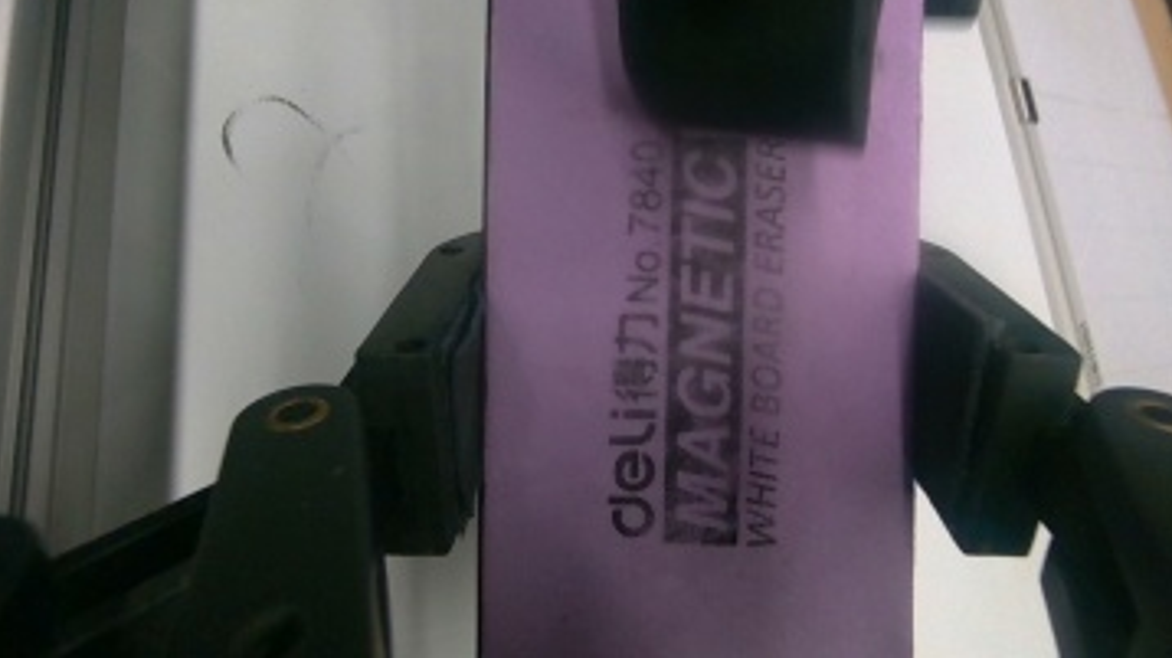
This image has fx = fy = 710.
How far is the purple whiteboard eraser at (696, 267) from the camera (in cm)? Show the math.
Real size ~ 4.7 cm
Endpoints: (490, 264), (915, 271)
Apparent size = sqrt((915 - 490)**2 + (271 - 264)**2) = 425 px
Depth = focal length * real size / apparent size = 710 * 4.7 / 425 = 7.9 cm
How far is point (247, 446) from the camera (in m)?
0.06
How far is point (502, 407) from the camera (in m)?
0.08
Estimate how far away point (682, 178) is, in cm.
7.7
